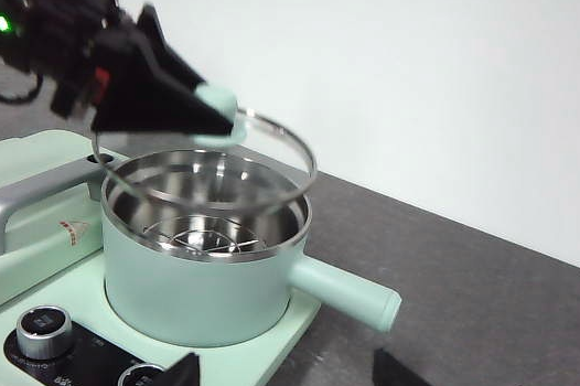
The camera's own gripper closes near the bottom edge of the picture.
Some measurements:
**Relative to the hand, does the small mint-green steamer at (196,280) fall on the left or right?**
For the small mint-green steamer at (196,280), it's left.

**How far forward until the jaws are level with the small mint-green steamer at (196,280) (m)?**
The small mint-green steamer at (196,280): 0.193 m.

